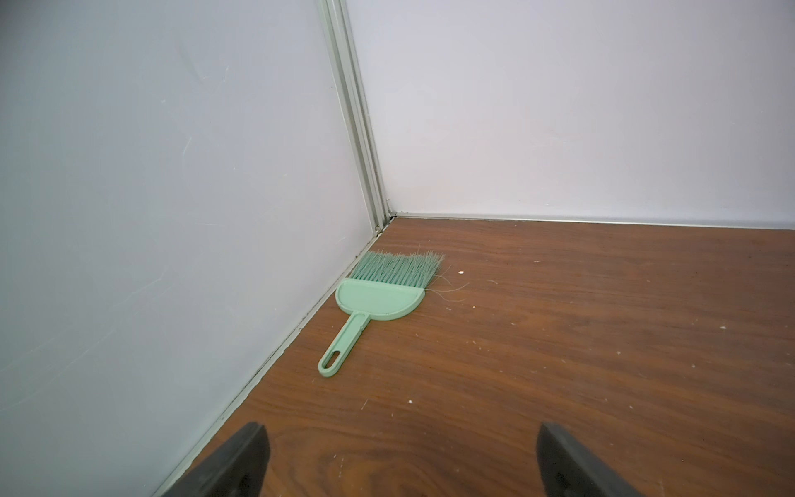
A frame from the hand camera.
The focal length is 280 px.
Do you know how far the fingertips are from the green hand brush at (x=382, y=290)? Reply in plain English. 26.6 cm, roughly.
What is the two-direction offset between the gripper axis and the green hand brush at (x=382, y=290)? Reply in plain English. The gripper should go 2.0 cm to the left and 9.8 cm down.
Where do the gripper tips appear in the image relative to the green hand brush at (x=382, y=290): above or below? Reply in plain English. The gripper tips appear below the green hand brush at (x=382, y=290) in the image.
